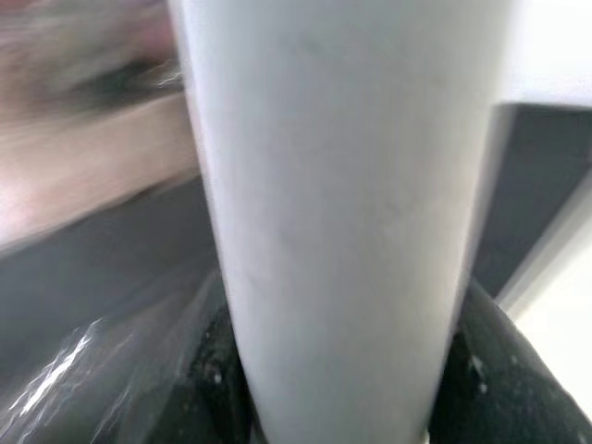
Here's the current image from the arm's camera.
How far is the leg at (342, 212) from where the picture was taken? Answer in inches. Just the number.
2.1
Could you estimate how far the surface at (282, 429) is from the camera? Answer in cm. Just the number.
6.2
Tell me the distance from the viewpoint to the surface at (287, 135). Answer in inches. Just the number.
2.0
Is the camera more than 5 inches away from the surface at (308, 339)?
no
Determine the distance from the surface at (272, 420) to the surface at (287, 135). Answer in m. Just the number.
0.047
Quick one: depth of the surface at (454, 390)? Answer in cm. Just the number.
6.1
